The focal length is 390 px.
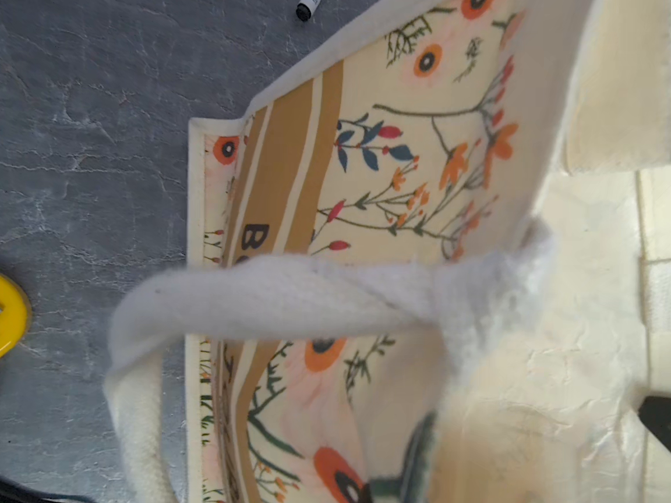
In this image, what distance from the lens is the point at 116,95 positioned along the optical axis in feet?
1.057

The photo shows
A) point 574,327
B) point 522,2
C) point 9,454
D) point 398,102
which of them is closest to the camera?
point 522,2

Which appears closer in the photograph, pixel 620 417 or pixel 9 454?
pixel 620 417

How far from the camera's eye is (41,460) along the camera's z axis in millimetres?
285

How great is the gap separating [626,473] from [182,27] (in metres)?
0.426

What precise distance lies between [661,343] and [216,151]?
1.091ft

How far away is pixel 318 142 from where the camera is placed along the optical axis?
170 mm

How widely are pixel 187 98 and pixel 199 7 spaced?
0.073m

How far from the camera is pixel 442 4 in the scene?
0.125 meters

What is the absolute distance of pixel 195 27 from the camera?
0.348 metres

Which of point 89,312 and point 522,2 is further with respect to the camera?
point 89,312

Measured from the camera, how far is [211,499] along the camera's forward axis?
0.313 m

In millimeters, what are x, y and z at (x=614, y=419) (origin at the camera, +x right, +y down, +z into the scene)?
(157, 88, 197)

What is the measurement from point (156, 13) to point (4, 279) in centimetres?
21.1

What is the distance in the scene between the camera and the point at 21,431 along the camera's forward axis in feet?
0.926

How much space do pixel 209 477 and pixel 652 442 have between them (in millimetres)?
311

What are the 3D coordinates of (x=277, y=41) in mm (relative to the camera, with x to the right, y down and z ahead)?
(-48, -174, 376)

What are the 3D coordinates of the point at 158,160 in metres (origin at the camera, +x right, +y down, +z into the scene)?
(-0.134, -0.064, 0.329)

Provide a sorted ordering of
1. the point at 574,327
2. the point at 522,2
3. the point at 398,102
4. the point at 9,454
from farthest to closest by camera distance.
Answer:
1. the point at 9,454
2. the point at 574,327
3. the point at 398,102
4. the point at 522,2

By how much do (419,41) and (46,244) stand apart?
0.286 m

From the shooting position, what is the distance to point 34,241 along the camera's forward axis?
0.295m

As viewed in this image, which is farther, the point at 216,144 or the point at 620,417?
the point at 216,144

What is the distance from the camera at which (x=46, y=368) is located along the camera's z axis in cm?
29.1
